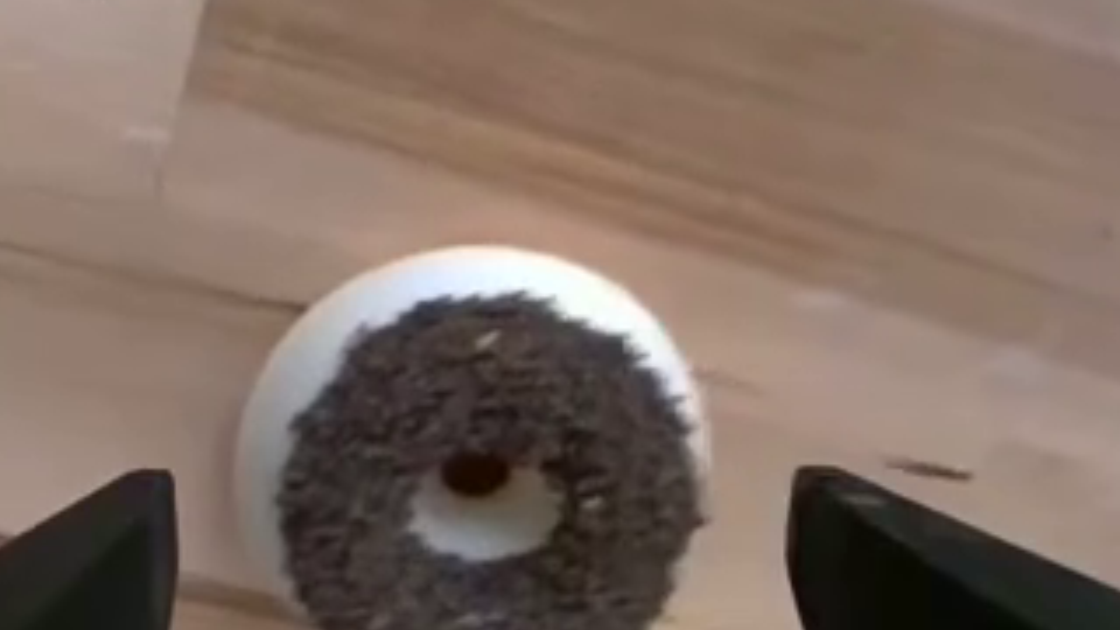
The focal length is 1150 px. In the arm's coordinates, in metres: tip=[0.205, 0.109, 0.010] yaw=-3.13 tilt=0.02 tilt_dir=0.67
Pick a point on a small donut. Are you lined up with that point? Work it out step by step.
Small donut: pixel (477, 474)
Spot straight below the gripper: (496, 473)
Offset right in the image ≈ -0.002 m
Offset up in the image ≈ -0.002 m
Image right, in the arm's axes = (cos(yaw), sin(yaw)) = (cos(-3.13), sin(-3.13)) = (-1.000, -0.012)
Image up, in the arm's axes = (-sin(yaw), cos(yaw)) = (0.012, -1.000)
Move = offset right × image right + offset up × image up = -0.002 × (-1.000, -0.012) + (-0.002) × (0.012, -1.000) = (0.002, 0.002) m
New position = tip + move = (0.205, 0.109) + (0.002, 0.002) = (0.207, 0.111) m
Distance to move = √(0.002² + 0.002²) = 0.003 m
Lined up (within 0.02 m)? 0.003 < 0.02, so yes
